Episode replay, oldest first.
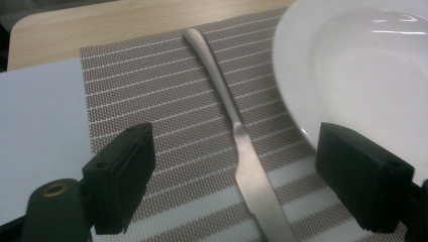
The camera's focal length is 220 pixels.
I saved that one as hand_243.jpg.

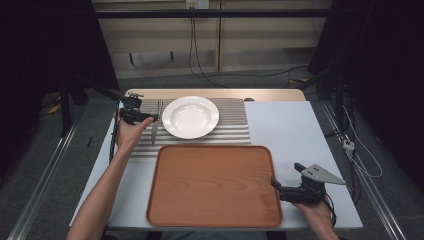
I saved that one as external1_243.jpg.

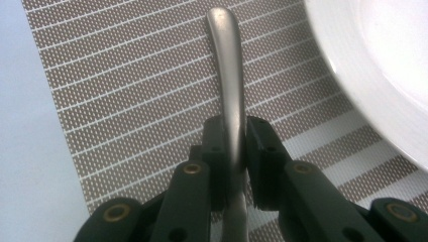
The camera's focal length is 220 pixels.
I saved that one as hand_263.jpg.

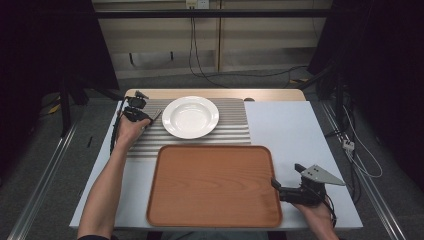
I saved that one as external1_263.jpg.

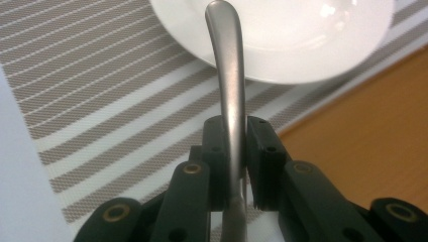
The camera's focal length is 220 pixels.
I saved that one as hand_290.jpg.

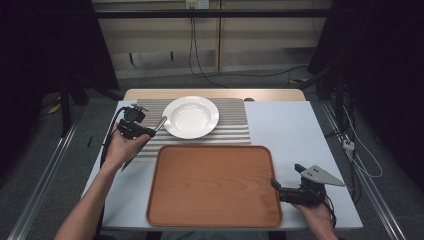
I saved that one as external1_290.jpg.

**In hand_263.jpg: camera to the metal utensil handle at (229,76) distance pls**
Roughly 107 millimetres.

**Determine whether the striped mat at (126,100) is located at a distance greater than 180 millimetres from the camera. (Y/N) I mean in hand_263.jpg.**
N

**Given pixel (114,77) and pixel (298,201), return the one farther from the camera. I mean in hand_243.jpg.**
Pixel (114,77) sits farther back.

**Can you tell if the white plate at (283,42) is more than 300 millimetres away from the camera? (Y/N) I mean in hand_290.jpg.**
N

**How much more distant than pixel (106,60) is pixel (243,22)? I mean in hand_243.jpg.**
Roughly 27 millimetres farther from the camera.

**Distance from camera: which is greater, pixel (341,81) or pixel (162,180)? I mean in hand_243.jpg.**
Pixel (341,81) is more distant.

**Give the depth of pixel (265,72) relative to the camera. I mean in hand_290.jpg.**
It's 159 millimetres away.

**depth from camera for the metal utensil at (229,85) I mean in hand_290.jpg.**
The depth is 98 millimetres.

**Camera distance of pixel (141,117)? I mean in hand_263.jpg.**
I'd say 117 millimetres.

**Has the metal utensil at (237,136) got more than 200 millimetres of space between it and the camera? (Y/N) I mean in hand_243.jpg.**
N

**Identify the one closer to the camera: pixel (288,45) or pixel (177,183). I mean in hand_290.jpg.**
Closer: pixel (177,183)

